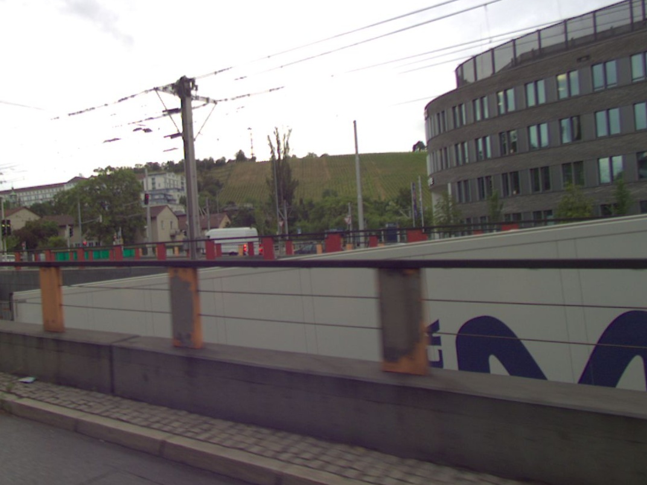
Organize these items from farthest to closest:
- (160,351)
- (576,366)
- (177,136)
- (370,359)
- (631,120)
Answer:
1. (631,120)
2. (177,136)
3. (160,351)
4. (370,359)
5. (576,366)

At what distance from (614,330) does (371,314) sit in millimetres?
1940

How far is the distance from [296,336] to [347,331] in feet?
1.98

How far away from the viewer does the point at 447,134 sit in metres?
63.6

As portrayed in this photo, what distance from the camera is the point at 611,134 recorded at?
171 feet

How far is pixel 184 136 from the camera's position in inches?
921

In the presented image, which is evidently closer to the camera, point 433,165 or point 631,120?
point 631,120

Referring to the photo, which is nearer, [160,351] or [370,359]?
[370,359]

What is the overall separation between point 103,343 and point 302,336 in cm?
325

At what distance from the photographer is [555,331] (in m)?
5.17

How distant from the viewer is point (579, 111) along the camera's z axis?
175 feet

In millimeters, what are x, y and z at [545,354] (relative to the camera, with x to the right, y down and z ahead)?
(1722, 868, 5204)

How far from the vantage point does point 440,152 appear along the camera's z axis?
215ft

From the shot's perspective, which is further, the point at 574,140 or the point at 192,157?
the point at 574,140

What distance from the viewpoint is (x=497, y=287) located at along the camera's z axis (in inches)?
212

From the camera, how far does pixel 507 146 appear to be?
5807cm

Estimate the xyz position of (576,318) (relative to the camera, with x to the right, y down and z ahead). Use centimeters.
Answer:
(191, 58, 511)

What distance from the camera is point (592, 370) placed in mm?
5028

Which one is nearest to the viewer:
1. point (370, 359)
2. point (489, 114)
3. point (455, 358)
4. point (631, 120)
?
point (455, 358)

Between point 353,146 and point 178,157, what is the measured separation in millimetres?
34693

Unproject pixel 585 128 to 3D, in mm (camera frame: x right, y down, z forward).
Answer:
(20469, -8869, 53065)

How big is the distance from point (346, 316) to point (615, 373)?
7.29 feet

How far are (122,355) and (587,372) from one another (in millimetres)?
5382
